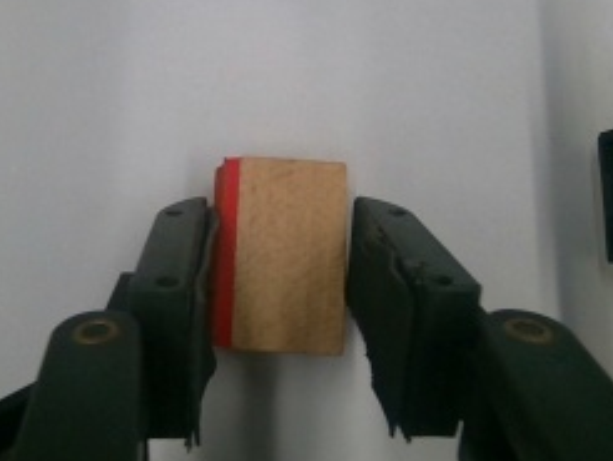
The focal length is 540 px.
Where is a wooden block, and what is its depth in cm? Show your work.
Location: (277, 302)
Edge pixels: (278, 349), (282, 160)
Size in pixels = √((282 − 278)² + (349 − 160)²) = 189 px
Physical size ≈ 3.4 cm
Distance = focal length × physical size ÷ size in pixels = 540 × 3.4 ÷ 189 = 9.7 cm
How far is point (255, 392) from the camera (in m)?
0.111
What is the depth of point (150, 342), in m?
0.070
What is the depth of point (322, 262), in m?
0.095
